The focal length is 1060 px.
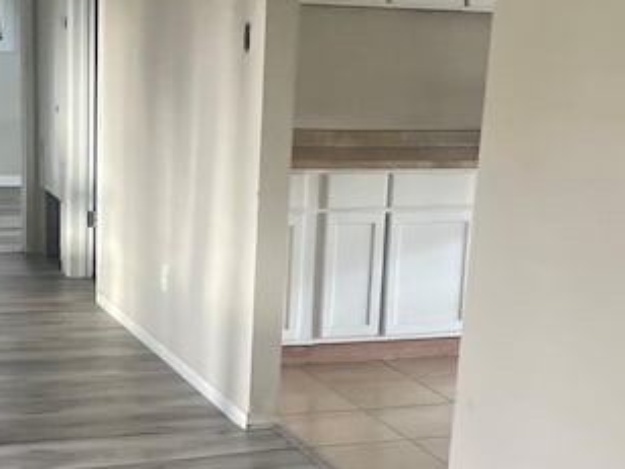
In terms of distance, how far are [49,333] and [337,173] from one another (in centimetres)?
156

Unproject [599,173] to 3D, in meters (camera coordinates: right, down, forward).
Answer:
(0.59, -0.13, 2.23)

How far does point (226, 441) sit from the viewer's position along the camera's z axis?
375 cm

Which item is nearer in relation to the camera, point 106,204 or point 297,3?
point 297,3

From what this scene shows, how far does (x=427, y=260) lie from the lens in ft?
15.4

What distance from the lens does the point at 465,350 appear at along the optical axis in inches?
105

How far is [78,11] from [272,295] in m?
2.51

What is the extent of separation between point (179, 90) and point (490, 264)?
2111mm

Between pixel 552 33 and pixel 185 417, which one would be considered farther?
pixel 185 417

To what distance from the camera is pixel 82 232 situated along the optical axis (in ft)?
19.2

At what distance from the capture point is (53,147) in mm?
6049

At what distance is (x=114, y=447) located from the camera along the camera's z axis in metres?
3.62

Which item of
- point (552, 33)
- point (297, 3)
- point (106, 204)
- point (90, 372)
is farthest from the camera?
point (106, 204)

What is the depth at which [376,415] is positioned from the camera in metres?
4.14

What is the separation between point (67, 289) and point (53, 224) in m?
0.86

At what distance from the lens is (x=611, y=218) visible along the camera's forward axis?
2.20 m

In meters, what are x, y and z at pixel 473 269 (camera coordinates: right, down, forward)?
(0.39, 0.08, 2.62)

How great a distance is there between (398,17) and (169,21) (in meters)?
1.10

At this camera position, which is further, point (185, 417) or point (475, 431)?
point (185, 417)

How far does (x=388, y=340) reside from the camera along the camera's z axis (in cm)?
476

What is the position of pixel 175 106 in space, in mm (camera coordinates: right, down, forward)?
(-571, -533, 4367)

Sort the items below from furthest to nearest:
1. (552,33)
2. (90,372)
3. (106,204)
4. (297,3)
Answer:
(106,204) → (90,372) → (297,3) → (552,33)

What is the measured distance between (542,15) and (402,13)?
2547 millimetres
